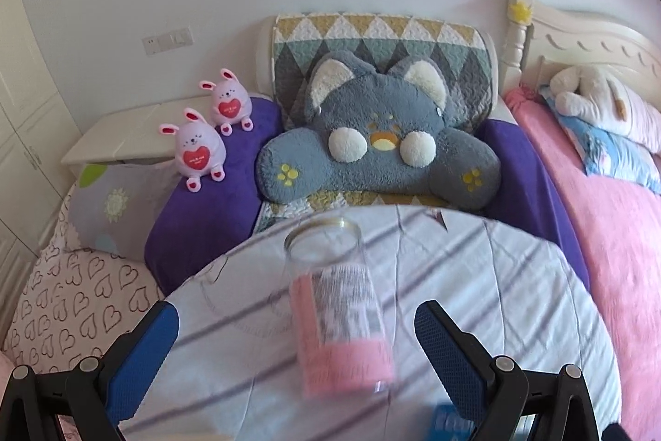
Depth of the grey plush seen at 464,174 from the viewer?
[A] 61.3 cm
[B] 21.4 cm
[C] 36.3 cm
[A] 61.3 cm

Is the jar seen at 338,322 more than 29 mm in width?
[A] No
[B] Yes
[B] Yes

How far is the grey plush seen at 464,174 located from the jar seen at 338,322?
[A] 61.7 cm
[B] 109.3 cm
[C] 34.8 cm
[A] 61.7 cm

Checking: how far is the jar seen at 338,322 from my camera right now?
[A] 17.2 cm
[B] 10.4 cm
[A] 17.2 cm

